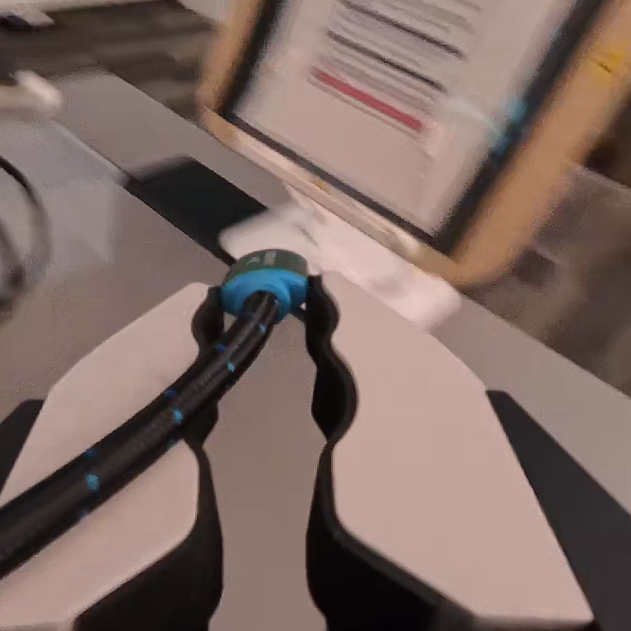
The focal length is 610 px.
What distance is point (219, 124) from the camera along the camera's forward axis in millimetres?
590

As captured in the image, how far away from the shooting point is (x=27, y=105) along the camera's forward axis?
10.31 inches

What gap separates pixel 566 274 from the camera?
213.0cm

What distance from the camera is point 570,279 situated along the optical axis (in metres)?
2.11

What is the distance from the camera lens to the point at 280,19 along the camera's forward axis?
54.3cm

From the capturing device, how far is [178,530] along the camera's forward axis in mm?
72

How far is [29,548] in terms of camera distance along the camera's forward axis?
68 mm

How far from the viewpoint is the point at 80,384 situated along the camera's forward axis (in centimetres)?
9.4

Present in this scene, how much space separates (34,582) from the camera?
6.5 centimetres
